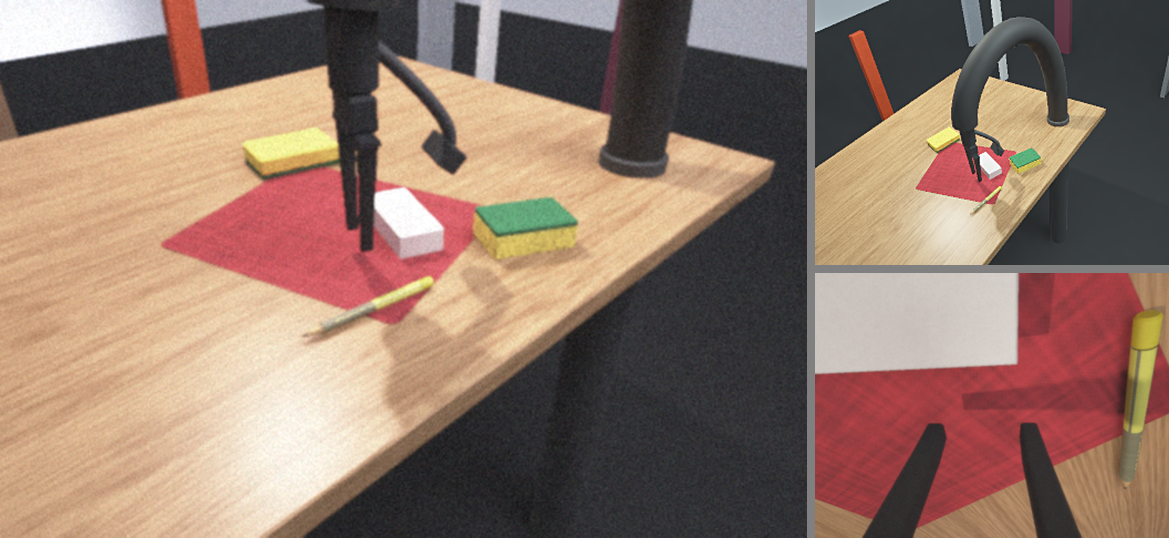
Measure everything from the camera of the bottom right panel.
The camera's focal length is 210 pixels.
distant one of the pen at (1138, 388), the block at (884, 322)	pen
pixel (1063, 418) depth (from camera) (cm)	13
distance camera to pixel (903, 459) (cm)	16
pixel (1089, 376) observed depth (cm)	11
